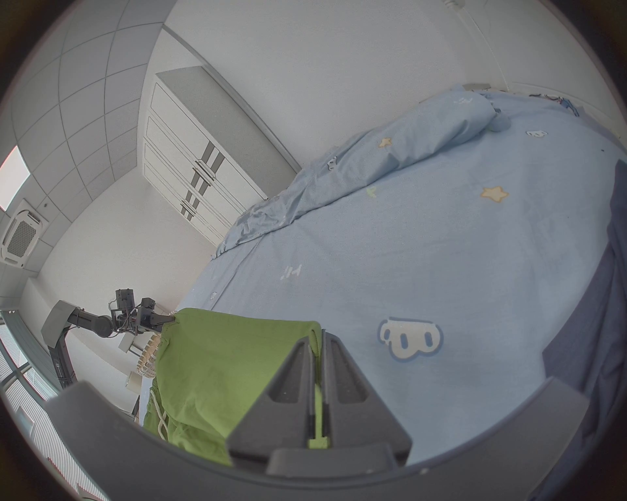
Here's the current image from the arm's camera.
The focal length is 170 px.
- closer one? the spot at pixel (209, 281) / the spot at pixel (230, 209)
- It's the spot at pixel (209, 281).
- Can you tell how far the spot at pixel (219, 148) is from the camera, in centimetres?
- Looks like 103.8 cm.
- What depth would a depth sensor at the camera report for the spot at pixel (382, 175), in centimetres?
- Estimated at 34.7 cm.
